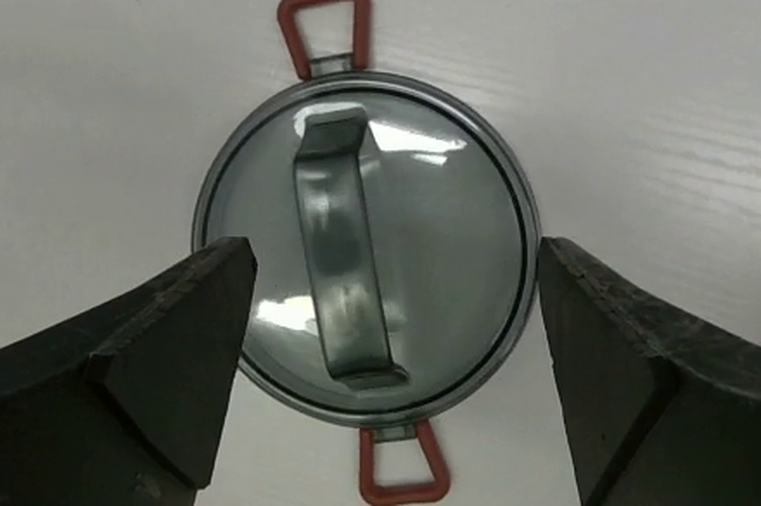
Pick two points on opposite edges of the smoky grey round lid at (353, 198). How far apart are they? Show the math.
Real size ≈ 14.3 cm
Endpoints: (307, 81), (438, 410)
Size in pixels = √((438 − 307)² + (410 − 81)²) = 354 px
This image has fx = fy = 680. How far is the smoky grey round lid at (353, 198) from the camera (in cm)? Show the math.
Distance from the camera = focal length × real size ÷ size in pixels = 680 × 14.3 ÷ 354 = 27.5 cm
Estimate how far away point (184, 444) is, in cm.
10.8
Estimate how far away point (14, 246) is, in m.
0.301
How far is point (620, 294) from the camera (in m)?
0.106
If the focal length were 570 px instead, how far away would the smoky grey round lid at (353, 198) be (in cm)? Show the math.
Distance from the camera = focal length × real size ÷ size in pixels = 570 × 14.3 ÷ 354 = 23.0 cm
